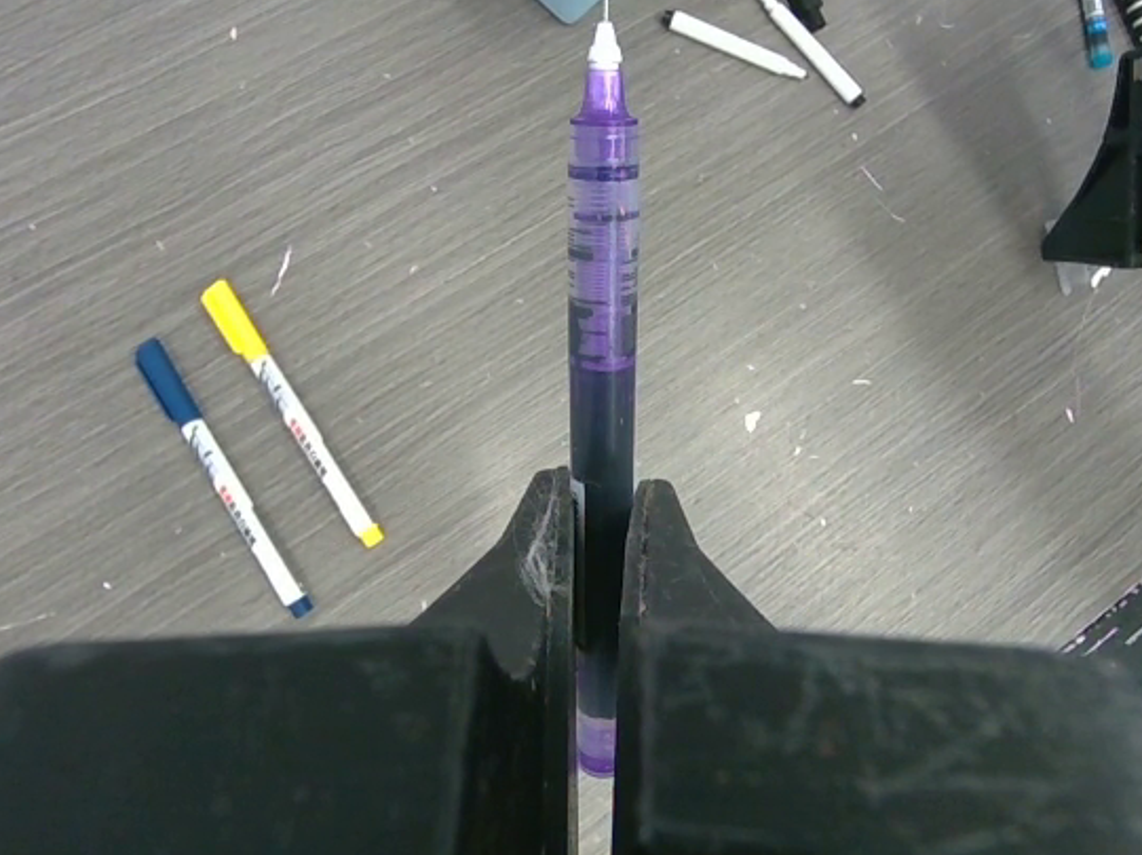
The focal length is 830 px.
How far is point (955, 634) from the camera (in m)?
0.424
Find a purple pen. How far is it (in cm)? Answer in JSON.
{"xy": [606, 136], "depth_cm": 10.4}
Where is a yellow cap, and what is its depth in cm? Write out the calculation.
Pixel: (220, 302)
Opposite edges: (212, 286), (254, 357)
Apparent size = sqrt((254 - 212)^2 + (357 - 286)^2) = 82 px
True size: about 3.8 cm
Distance = focal length * true size / apparent size = 830 * 3.8 / 82 = 38.5 cm
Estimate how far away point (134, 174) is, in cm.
38.6
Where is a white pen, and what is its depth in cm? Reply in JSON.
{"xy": [779, 13], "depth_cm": 44.9}
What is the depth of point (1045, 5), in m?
0.489
